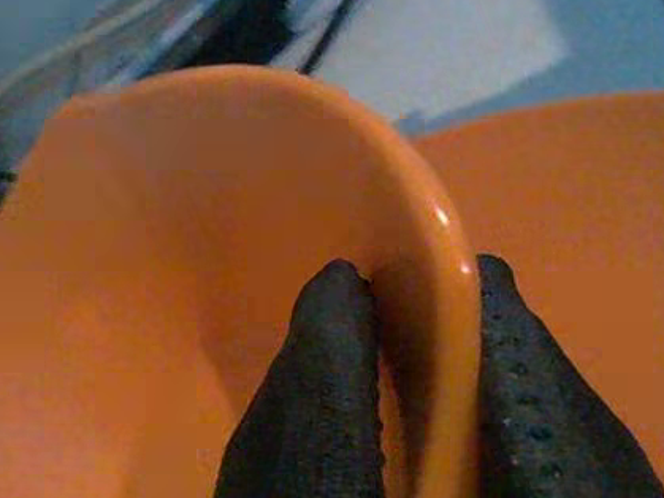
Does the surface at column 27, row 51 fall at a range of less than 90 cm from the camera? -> Yes
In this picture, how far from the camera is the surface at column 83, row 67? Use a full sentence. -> The camera is separated from the surface at column 83, row 67 by 41.8 cm.
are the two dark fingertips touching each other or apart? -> slightly apart
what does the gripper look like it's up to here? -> it seems to be grabbing an orange plastic object by its rim.
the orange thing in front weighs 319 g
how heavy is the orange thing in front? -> 319 g
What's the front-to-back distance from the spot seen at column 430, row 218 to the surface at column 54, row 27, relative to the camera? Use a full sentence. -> From the viewpoint, the surface at column 54, row 27 is farther than the spot seen at column 430, row 218 by approximately 32.2 cm.
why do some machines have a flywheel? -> it stores spinning energy and helps keep the machine's speed steady.
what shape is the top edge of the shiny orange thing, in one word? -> curved
